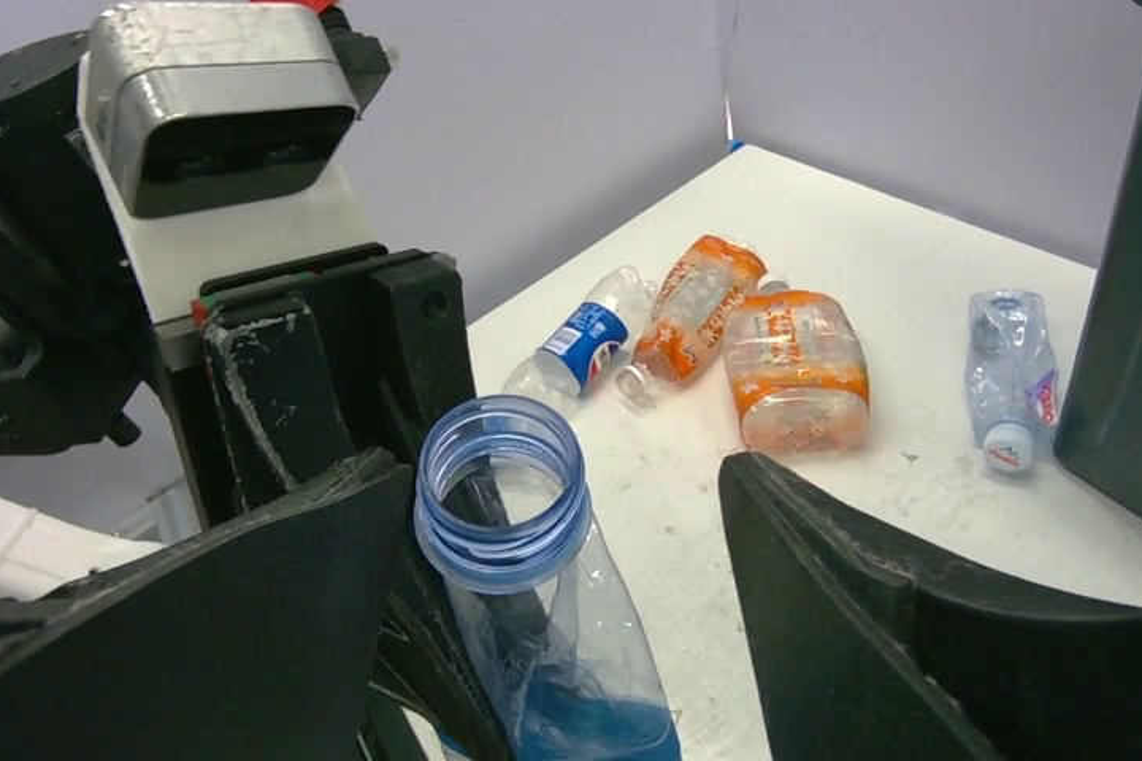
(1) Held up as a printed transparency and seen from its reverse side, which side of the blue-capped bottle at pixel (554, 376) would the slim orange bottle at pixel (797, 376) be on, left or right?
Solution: left
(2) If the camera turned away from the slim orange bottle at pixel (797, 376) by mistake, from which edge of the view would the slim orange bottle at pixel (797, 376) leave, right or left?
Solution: right
